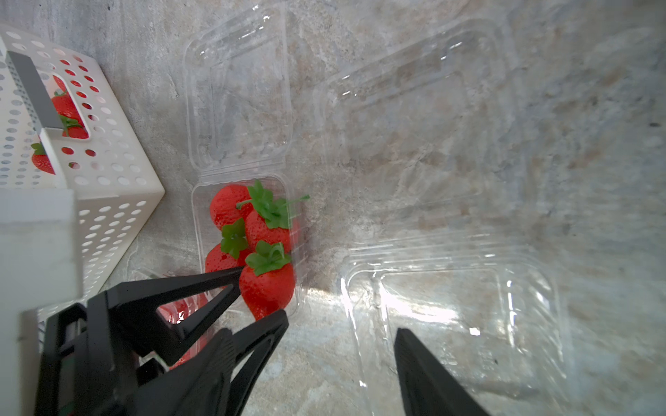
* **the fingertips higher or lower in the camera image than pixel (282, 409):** higher
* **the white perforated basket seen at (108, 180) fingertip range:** 23.8 centimeters
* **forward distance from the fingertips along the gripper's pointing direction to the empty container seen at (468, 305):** 4.3 centimeters
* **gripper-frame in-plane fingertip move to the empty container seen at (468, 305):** right: 9.3 centimeters and down: 2.8 centimeters
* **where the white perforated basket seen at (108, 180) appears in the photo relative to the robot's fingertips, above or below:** above
